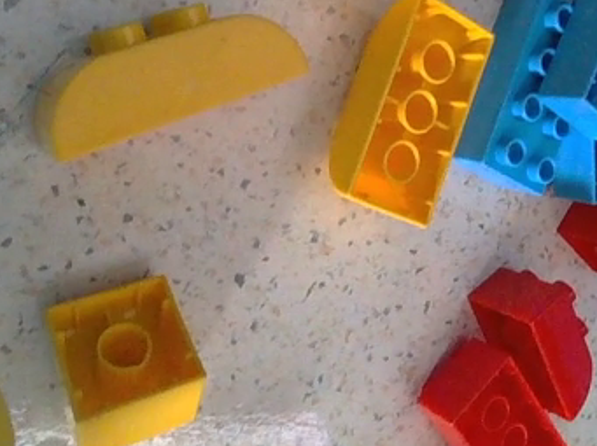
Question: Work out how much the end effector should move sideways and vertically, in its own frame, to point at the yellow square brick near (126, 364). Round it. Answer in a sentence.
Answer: The alignment correction needed for the yellow square brick near (126, 364) in gripper coordinates is 5 centimeters left and 5 centimeters down.

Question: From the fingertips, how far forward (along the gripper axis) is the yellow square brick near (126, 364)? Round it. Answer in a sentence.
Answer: The approach-axis offset between the TCP and the yellow square brick near (126, 364) is 6 centimeters.

